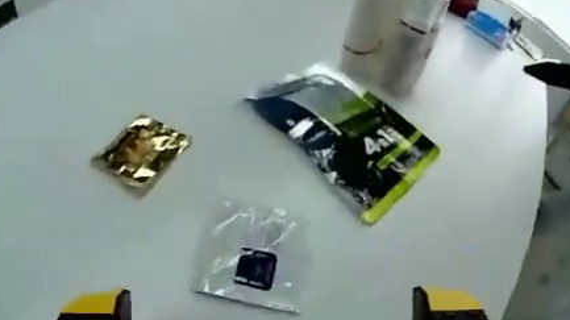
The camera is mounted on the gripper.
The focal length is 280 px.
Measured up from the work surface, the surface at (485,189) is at 0.0cm.
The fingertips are 2.5cm off the work surface.
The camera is 15.5cm above the work surface.
